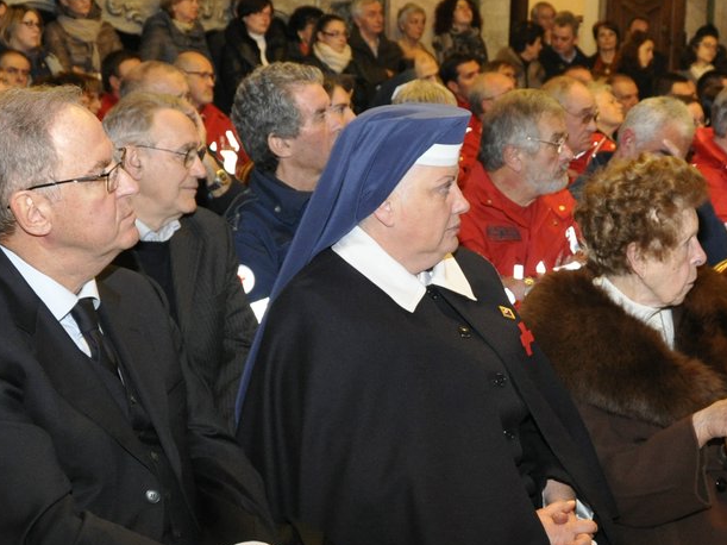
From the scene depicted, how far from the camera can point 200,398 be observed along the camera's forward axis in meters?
2.78

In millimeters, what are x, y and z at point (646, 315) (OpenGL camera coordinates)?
(606, -92, -3079)

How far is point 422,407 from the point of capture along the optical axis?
2.64 m

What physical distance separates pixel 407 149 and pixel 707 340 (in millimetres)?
847

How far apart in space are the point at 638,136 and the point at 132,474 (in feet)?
10.4

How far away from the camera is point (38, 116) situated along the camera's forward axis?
2506 millimetres

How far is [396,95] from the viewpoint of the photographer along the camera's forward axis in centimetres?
550

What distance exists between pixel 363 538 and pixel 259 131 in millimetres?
1601

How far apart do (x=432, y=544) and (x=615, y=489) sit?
496mm

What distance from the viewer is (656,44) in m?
14.5

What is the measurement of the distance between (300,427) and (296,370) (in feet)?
0.35

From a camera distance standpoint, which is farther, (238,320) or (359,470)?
(238,320)

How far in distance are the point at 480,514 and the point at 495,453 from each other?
4.7 inches

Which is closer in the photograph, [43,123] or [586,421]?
[43,123]

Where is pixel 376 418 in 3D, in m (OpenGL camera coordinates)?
(0.02, -0.26, -2.64)

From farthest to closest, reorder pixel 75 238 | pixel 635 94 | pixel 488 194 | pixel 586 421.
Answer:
pixel 635 94 → pixel 488 194 → pixel 586 421 → pixel 75 238

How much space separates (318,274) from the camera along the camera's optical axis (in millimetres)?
2746

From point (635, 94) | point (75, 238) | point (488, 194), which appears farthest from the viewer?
point (635, 94)

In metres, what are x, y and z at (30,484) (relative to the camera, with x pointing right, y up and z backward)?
(-0.51, -0.33, -2.28)

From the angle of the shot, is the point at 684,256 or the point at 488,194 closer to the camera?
the point at 684,256

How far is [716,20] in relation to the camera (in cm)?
1506

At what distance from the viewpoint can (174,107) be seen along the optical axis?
3.61m

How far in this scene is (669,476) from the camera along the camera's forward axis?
9.39 feet
